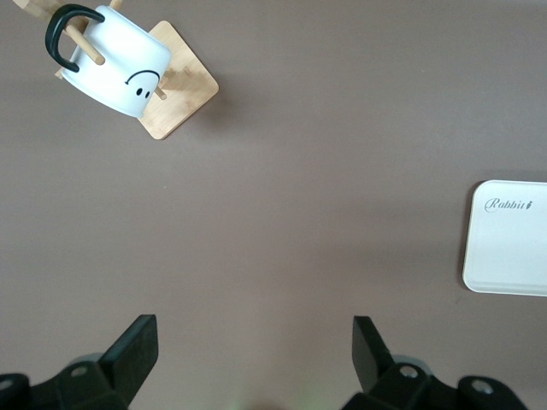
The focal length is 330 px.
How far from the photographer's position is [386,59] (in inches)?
23.87

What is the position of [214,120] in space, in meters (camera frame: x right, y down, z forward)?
(-0.119, -0.168, 0.633)

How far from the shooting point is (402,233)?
0.648m

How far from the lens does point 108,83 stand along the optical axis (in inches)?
13.57

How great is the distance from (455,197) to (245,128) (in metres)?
0.426

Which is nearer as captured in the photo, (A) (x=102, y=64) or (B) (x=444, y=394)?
(B) (x=444, y=394)

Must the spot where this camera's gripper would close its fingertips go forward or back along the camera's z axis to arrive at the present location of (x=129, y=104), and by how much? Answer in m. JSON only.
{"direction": "forward", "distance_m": 0.200}

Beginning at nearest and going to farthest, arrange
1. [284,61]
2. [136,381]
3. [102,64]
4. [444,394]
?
[444,394], [136,381], [102,64], [284,61]

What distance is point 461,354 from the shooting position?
67.6 cm

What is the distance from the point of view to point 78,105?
2.099 ft

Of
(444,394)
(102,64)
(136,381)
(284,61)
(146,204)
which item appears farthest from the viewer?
(146,204)

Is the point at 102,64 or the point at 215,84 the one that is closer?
the point at 102,64

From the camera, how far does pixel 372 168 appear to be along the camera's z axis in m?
0.633

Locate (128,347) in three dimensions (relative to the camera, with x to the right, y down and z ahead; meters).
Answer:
(-0.055, 0.052, 0.123)

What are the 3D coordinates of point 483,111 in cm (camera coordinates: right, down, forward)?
(38.6, -18.1, 61.2)

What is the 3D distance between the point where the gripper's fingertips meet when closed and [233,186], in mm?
501

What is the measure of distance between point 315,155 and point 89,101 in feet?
1.482

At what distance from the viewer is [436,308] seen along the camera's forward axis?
0.665 meters

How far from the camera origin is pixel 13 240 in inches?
26.81

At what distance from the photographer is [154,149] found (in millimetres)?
645

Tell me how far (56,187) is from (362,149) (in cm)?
61.2

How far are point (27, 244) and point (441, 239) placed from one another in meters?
0.840

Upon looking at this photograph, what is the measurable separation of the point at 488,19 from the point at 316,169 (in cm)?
40.6

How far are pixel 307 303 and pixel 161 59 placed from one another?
0.511 meters

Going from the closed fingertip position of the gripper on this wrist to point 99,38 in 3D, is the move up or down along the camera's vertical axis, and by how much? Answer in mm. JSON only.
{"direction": "up", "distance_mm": 235}

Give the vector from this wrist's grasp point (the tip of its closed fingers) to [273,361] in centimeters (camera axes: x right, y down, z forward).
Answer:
(0.5, 26.0, 53.0)
